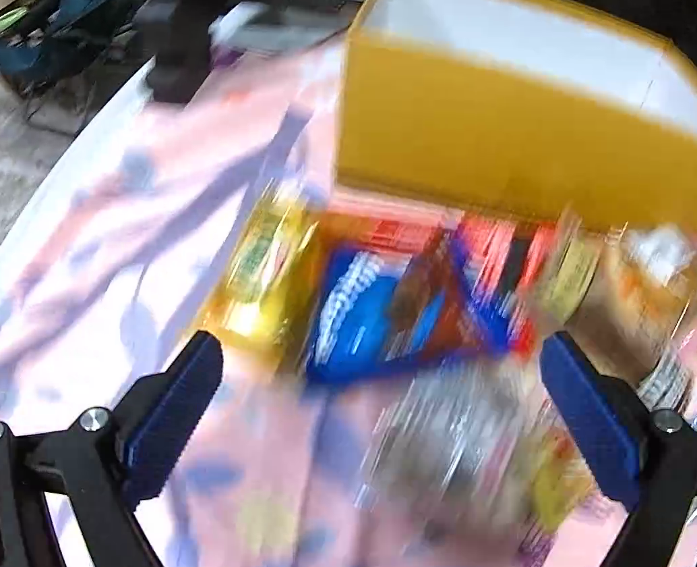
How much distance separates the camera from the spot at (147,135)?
Depth: 0.29 m.

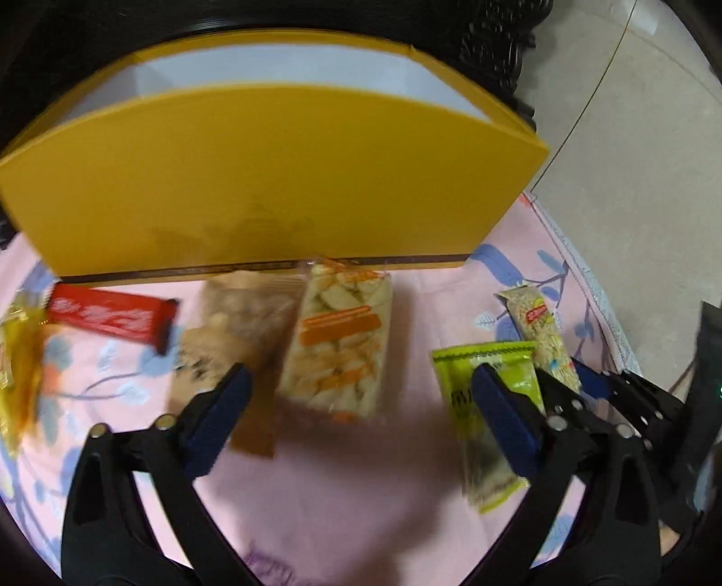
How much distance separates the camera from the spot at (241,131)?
Depth: 0.08 m.

